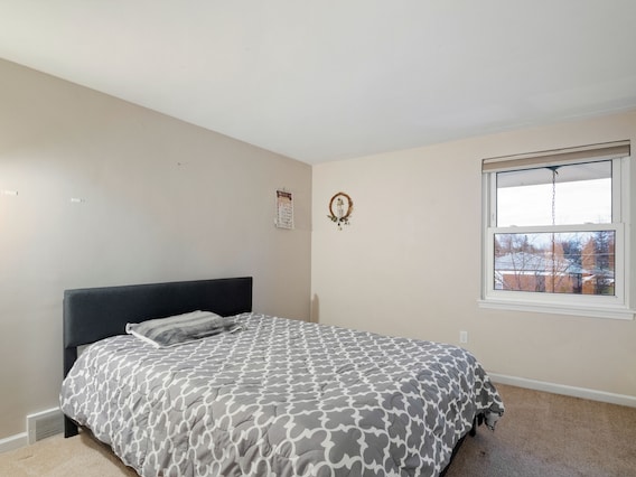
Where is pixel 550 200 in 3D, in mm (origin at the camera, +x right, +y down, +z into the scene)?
(2087, -336, 3107)

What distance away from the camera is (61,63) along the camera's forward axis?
6.99 ft

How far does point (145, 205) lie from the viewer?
2756 mm

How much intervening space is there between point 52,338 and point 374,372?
6.81 ft

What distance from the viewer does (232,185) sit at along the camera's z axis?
341 cm

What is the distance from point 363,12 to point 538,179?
2441 mm

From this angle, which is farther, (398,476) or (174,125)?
(174,125)

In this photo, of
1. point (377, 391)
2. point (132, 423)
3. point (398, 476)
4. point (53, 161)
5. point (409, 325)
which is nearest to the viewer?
point (398, 476)

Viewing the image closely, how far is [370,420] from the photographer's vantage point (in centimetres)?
130

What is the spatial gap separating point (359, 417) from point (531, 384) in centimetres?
250

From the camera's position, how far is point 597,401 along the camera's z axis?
2.76 m

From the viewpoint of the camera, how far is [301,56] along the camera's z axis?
6.55 feet

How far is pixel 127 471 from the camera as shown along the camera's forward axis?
191 centimetres

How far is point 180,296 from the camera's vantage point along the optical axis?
111 inches

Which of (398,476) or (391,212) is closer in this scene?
(398,476)

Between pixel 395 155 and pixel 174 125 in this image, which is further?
pixel 395 155

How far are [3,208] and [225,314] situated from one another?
1.72 m

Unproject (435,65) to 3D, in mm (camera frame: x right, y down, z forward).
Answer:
(695, -1024, 2063)

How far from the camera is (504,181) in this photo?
334 centimetres

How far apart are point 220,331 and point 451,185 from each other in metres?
2.52

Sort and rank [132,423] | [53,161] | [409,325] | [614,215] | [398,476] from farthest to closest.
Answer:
[409,325]
[614,215]
[53,161]
[132,423]
[398,476]

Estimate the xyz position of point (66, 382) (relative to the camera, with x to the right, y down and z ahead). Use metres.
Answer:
(-1.57, 0.90, 2.20)

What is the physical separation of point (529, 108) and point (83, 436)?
386 cm
